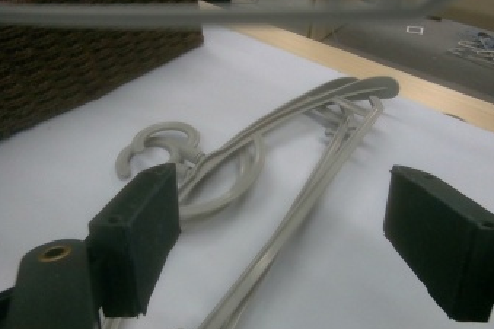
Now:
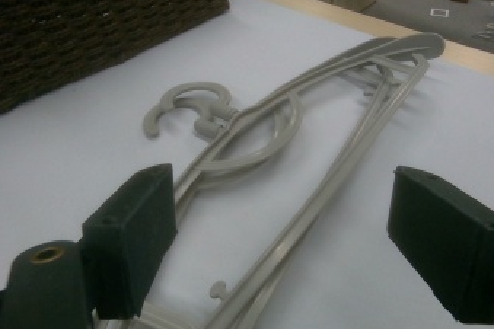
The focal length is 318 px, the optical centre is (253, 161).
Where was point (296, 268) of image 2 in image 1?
[254, 310]
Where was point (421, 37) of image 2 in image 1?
[379, 78]
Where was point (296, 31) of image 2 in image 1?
[266, 66]
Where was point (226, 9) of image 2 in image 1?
[200, 42]
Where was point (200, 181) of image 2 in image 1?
hidden
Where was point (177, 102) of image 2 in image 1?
[148, 142]
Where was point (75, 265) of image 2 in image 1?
on the gripper
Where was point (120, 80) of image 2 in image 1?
[94, 118]
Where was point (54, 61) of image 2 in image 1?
[29, 102]
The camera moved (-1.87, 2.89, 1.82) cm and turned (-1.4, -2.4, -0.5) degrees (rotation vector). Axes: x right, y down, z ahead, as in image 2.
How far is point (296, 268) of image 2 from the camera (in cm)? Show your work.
In image 1: (254, 310)
Lens distortion: small
With the camera's turn undone = (254, 310) rotated by (1.4, 2.4, 0.5) degrees = (266, 301)
Parallax in y = 301 - 268 = 33 px
Pixels from centre = 301 - 161 = 140 px
Depth = (focal length * move down - pixels from centre * move ahead) / parallax = (318 * 2.89 - 140 * 1.82) / 33 = (919.02 - 254.8) / 33 = 664.22 / 33 = 20.1 cm
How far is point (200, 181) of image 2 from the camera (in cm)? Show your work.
In image 1: hidden, so can't triangulate
Estimated depth: about 23.9 cm
